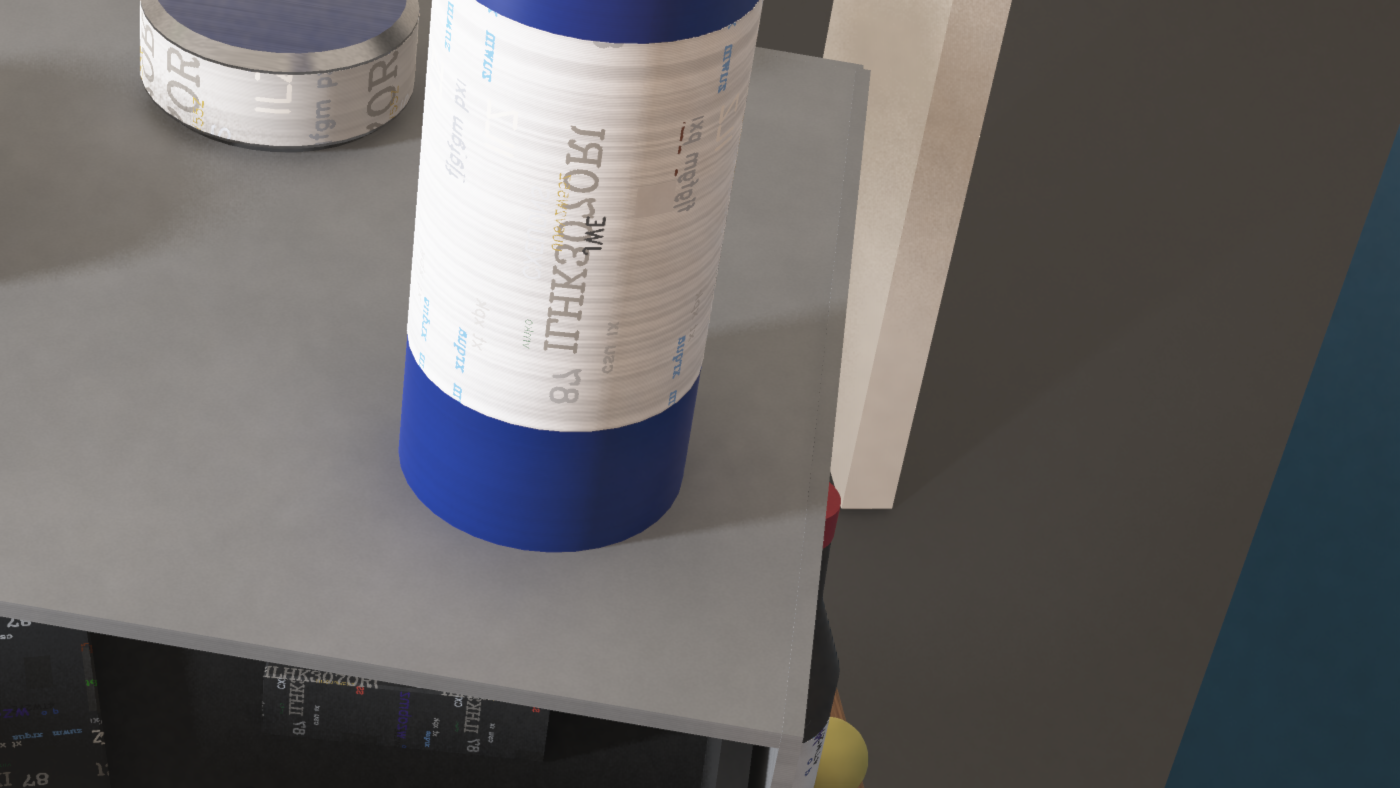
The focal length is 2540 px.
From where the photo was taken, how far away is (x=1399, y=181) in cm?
121.2

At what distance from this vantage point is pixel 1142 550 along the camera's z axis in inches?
99.94

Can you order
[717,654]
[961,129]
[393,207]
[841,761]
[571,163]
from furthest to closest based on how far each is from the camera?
[961,129], [841,761], [393,207], [717,654], [571,163]

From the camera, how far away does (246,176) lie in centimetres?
76.0

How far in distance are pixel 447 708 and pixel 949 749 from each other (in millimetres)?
1554

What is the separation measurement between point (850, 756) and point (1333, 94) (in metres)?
2.32

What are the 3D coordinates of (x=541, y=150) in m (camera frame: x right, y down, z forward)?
(-0.036, -0.055, 0.573)

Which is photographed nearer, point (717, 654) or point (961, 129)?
point (717, 654)

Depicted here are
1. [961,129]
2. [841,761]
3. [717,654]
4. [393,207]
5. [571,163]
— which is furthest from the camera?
[961,129]

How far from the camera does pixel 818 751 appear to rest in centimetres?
110.2

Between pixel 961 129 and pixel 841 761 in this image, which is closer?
pixel 841 761

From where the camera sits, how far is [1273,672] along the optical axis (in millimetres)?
1348

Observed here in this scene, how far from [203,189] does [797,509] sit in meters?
0.21

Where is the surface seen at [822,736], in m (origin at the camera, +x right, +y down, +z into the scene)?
(0.053, 0.148, 1.098)

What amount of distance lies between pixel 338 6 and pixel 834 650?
0.42 metres

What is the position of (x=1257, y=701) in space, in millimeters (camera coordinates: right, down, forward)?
(300, 166, 1367)

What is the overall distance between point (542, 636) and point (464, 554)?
0.113 ft

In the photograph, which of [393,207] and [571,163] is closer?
[571,163]

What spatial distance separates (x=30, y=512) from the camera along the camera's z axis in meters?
0.63

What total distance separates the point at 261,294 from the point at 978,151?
2436 mm

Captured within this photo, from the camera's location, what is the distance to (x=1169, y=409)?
2730mm

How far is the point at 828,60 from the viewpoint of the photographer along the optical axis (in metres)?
0.86

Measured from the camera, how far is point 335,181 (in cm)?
76.4
